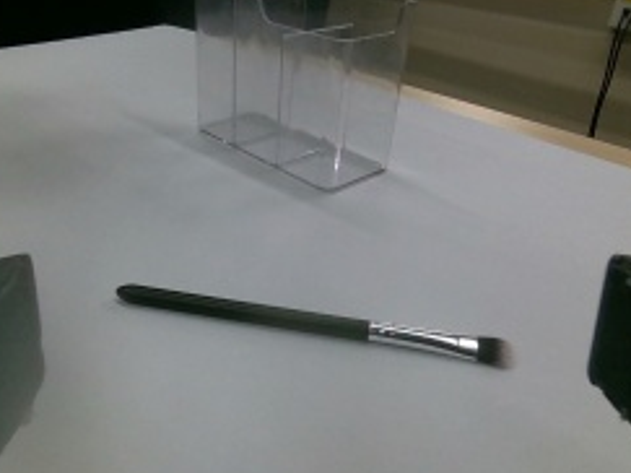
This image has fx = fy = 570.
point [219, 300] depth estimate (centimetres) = 22
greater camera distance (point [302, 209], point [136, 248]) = point [302, 209]
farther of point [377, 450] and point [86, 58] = point [86, 58]
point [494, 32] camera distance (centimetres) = 148
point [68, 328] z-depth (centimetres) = 21
